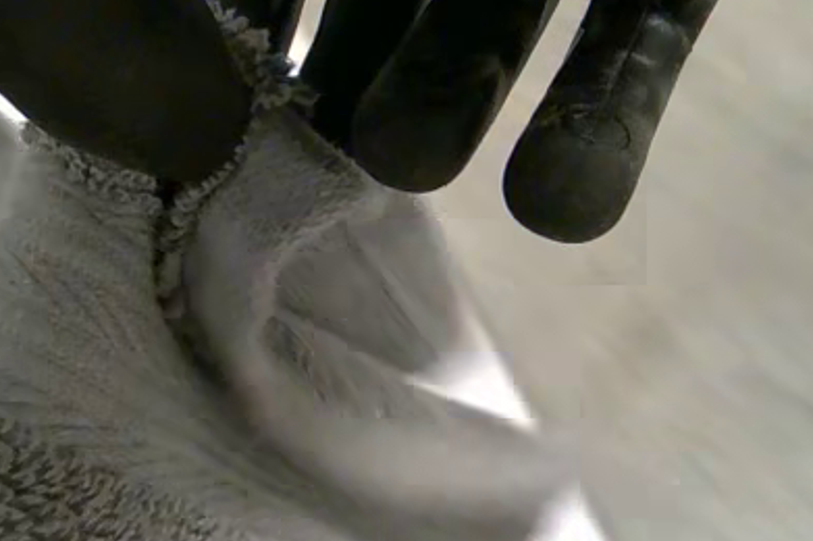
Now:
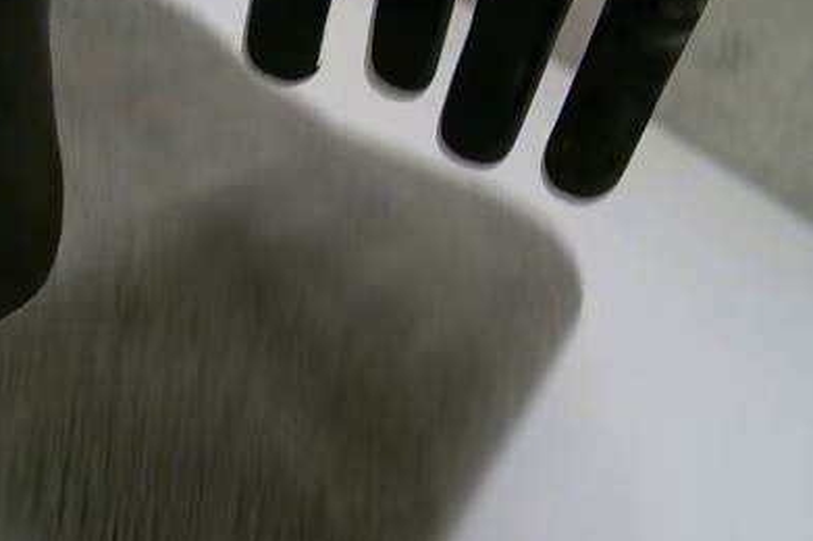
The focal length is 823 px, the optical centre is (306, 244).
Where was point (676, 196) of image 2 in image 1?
[594, 540]
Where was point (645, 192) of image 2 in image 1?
[562, 525]
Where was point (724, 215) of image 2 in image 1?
out of view
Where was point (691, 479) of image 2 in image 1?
out of view
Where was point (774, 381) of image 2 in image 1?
out of view
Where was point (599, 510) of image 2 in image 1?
out of view
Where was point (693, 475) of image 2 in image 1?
out of view
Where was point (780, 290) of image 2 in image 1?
out of view
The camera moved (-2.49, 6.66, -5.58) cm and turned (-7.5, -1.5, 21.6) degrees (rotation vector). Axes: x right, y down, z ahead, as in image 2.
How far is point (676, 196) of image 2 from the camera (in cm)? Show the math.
In image 1: (594, 540)
Lens distortion: small
Corrected for the turn = (594, 540) rotated by (7.5, 1.5, -21.6) degrees = (677, 302)
Parallax in y = 302 − 196 = 106 px
Pixels from centre = 302 − 244 = 58 px
Depth = (focal length × move down − pixels from centre × move ahead) / parallax = (823 × 6.66 − 58 × (-5.58)) / 106 = (5481.18 − (-323.64)) / 106 = 5804.82 / 106 = 54.8 cm
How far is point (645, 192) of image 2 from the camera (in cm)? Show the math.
In image 1: (562, 525)
Lens distortion: small
Corrected for the turn = (562, 525) rotated by (7.5, 1.5, -21.6) degrees = (643, 300)
Parallax in y = 300 − 192 = 108 px
Pixels from centre = 300 − 244 = 56 px
Depth = (focal length × move down − pixels from centre × move ahead) / parallax = (823 × 6.66 − 56 × (-5.58)) / 108 = (5481.18 − (-312.48)) / 108 = 5793.66 / 108 = 53.6 cm
